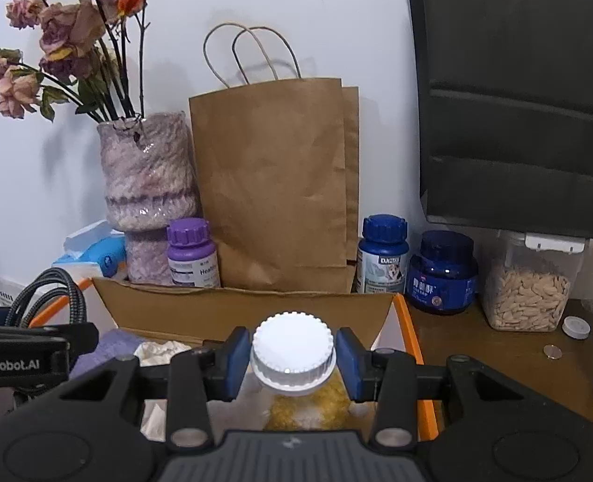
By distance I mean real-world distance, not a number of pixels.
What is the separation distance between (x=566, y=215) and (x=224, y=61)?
0.460m

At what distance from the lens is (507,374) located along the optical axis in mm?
276

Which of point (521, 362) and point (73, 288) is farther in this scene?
point (521, 362)

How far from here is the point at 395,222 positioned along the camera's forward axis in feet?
1.307

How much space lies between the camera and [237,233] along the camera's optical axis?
1.428 feet

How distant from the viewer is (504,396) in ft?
0.227

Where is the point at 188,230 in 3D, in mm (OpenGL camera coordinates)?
(-127, 13, -398)

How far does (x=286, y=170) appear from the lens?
38.4cm

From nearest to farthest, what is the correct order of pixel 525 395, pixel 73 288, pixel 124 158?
1. pixel 525 395
2. pixel 73 288
3. pixel 124 158

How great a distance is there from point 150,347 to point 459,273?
0.328 meters

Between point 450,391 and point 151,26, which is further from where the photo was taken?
point 151,26

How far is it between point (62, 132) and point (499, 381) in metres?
0.763

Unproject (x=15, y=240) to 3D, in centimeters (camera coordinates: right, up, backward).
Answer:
(-78.6, 1.1, -73.9)

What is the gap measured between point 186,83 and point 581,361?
62.6cm

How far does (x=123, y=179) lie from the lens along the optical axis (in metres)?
0.392

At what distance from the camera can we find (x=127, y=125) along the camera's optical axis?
0.367 metres

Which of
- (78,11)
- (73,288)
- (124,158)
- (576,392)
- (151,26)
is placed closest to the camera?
(73,288)

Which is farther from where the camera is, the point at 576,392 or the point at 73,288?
the point at 576,392

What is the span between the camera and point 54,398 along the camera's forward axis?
5.7cm

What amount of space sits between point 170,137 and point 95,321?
0.238m

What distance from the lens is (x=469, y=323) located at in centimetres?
36.2

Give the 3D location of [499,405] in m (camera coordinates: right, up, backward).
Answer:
(0.044, -0.035, -0.060)

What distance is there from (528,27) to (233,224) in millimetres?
410
